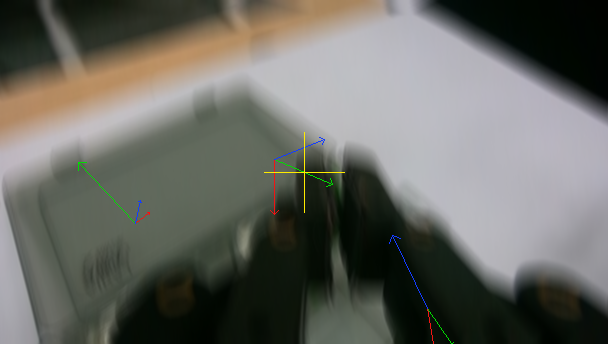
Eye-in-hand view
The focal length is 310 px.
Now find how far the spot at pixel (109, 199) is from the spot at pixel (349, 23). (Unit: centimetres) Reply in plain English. The segment joining the spot at pixel (349, 23) and the spot at pixel (109, 199) has a length of 35 centimeters.
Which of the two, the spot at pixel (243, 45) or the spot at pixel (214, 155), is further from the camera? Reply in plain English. Looking at the spot at pixel (243, 45) and the spot at pixel (214, 155), the one further back is the spot at pixel (243, 45).
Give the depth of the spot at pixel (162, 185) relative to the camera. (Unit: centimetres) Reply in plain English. From where the picture was taken, the spot at pixel (162, 185) is about 24 centimeters away.
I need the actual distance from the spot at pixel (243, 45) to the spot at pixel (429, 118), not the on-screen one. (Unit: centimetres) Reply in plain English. In the real scene, the spot at pixel (243, 45) and the spot at pixel (429, 118) are separated by 24 centimeters, point to point.
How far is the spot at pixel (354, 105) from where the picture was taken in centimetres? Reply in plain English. Measured from the camera, the spot at pixel (354, 105) is 32 centimeters away.
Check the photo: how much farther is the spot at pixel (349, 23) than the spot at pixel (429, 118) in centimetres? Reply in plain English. The depth of the spot at pixel (349, 23) exceeds that of the spot at pixel (429, 118) by 9 centimeters.
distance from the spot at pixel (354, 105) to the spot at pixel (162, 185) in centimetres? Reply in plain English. The distance from the spot at pixel (354, 105) to the spot at pixel (162, 185) is 20 centimeters.
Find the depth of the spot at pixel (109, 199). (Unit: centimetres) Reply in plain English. The z-distance from the camera to the spot at pixel (109, 199) is 22 centimeters.
